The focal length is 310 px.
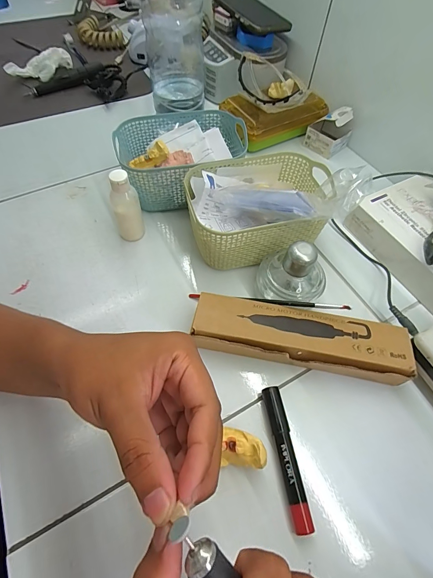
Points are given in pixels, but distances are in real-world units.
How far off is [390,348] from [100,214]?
39.5cm

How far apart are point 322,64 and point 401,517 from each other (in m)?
0.820

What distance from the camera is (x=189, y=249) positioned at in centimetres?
41.6

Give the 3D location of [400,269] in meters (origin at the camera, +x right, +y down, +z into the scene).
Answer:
(0.226, -0.029, 0.386)

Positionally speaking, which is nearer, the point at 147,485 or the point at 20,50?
the point at 147,485

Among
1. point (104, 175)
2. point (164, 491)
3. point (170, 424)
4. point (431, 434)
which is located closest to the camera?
point (164, 491)

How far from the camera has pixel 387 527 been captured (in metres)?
0.277

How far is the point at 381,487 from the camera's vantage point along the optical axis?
293 millimetres

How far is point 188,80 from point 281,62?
0.572ft

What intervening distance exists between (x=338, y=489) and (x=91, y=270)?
343 millimetres

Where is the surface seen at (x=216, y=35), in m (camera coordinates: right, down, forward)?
(-0.001, -0.491, 0.550)

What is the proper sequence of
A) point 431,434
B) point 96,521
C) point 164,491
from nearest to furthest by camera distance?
point 164,491
point 96,521
point 431,434

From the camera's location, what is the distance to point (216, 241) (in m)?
0.331

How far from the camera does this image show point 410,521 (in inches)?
10.90

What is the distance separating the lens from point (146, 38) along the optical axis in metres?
0.598

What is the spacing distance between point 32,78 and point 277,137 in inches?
21.37

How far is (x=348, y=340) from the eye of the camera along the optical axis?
313 mm

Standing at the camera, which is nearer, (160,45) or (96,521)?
(96,521)

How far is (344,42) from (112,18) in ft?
2.030

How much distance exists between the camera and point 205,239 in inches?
13.40

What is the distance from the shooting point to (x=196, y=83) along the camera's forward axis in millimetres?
482

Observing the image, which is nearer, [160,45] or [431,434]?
[431,434]

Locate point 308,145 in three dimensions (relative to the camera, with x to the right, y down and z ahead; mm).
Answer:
(159, -252, 516)
